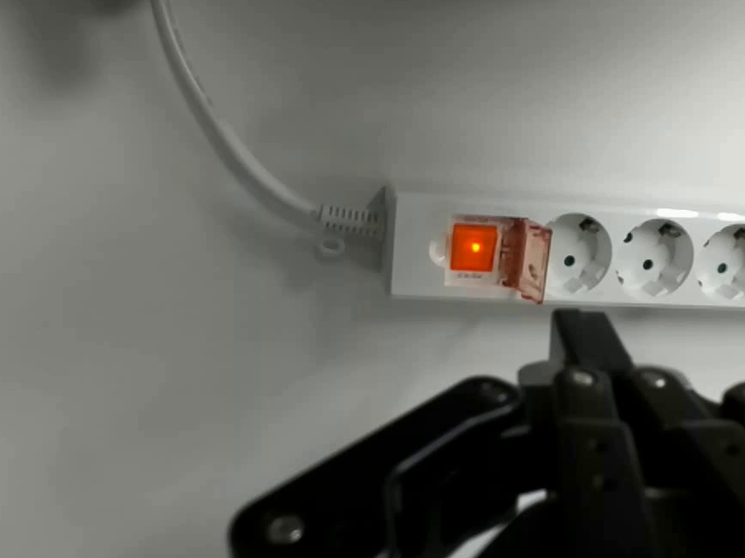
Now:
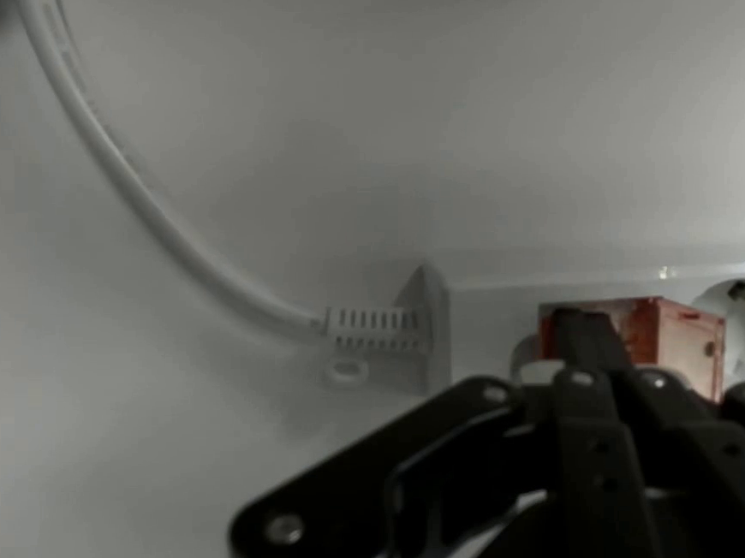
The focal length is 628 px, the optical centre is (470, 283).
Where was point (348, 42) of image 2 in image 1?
[350, 36]
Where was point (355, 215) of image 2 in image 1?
[345, 148]
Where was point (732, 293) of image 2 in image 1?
[582, 226]
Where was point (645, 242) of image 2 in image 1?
[536, 188]
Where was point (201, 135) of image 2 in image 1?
[252, 86]
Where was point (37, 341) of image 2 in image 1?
[137, 206]
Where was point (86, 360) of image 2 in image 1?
[167, 222]
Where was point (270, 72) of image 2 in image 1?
[299, 50]
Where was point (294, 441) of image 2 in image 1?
[292, 291]
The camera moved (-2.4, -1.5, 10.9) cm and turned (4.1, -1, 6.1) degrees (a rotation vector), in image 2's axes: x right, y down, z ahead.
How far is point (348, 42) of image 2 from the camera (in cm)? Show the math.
Match in image 1: (350, 36)
Lens distortion: small
Without the rotation = (350, 36) rotated by (-4.1, 1, -6.1) degrees = (342, 100)
Shift in y = 100 - 42 = 58 px
Pixels from centre = 100 - 283 = -183 px
Depth = (focal length · move down - pixels from centre · move ahead) / shift = (628 · (-1.5) - (-183) · 10.9) / 58 = (-942 - (-1994.7)) / 58 = 1052.7 / 58 = 18.2 cm
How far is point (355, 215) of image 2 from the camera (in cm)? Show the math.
Match in image 1: (345, 148)
Lens distortion: small
Without the rotation = (345, 148) rotated by (-4.1, 1, -6.1) degrees = (347, 208)
Shift in x = 347 - 355 = -8 px, too small to triangulate
Depth by eye ≈ 19.1 cm
